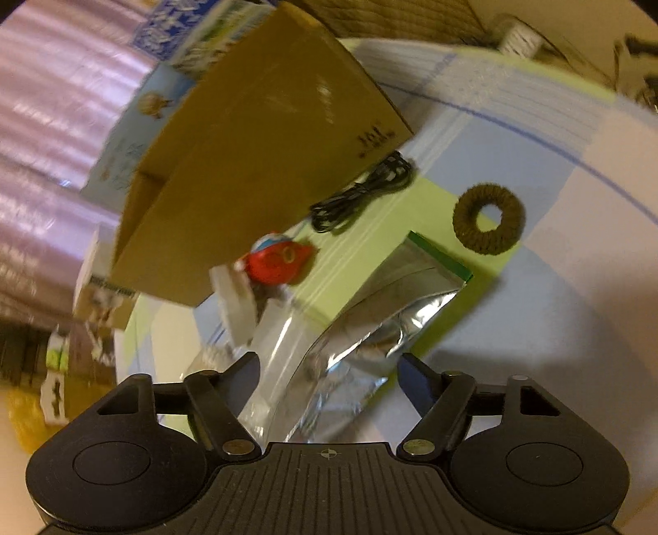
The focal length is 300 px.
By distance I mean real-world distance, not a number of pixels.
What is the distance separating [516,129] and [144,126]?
21.10 inches

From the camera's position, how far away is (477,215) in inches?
7.25

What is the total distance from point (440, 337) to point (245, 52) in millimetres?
387

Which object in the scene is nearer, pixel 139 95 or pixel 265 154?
pixel 265 154

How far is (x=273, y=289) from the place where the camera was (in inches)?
11.63

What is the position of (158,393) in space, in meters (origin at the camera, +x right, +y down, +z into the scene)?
(-0.052, 0.033, 0.080)

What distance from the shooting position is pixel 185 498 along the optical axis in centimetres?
4.0

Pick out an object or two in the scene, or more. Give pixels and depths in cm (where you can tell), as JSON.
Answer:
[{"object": "clear plastic bag", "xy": [280, 342]}, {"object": "checked tablecloth", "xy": [555, 288], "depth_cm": 14.0}, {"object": "red toy", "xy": [280, 264], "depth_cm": 25.2}, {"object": "coiled black cable", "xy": [362, 194]}, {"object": "crumpled silver foil pouch", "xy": [370, 329]}, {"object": "brown ring", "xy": [490, 218]}]

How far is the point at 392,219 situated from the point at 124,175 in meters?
0.479

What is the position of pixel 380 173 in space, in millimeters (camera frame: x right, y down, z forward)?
(41, -88, 230)

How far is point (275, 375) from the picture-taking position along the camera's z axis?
25.4 cm

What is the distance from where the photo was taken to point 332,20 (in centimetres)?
46.3

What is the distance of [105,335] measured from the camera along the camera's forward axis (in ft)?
3.313

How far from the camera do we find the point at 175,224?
9.87 inches

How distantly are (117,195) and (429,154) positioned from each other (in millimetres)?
513

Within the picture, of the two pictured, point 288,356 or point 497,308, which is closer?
point 497,308

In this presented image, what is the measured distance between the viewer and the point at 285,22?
0.270 m

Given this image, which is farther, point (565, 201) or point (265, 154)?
point (265, 154)
